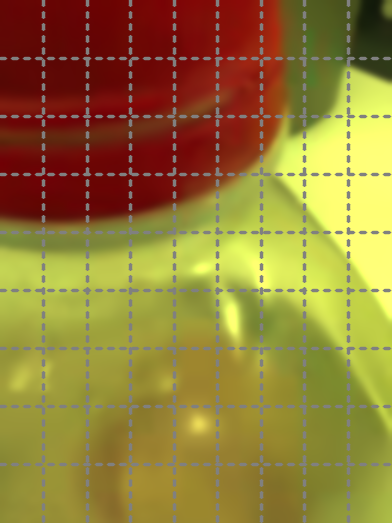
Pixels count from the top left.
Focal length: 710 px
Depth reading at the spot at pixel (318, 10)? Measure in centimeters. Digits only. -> 35.1
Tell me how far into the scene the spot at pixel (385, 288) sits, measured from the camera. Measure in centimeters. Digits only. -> 31.2
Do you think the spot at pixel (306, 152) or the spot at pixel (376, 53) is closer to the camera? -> spot at pixel (306, 152)
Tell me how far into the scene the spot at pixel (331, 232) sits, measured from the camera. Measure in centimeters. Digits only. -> 34.1
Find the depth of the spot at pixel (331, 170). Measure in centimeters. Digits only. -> 37.7
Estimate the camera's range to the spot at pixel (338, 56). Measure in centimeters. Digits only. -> 39.3
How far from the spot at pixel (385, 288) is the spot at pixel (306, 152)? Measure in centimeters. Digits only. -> 10.9
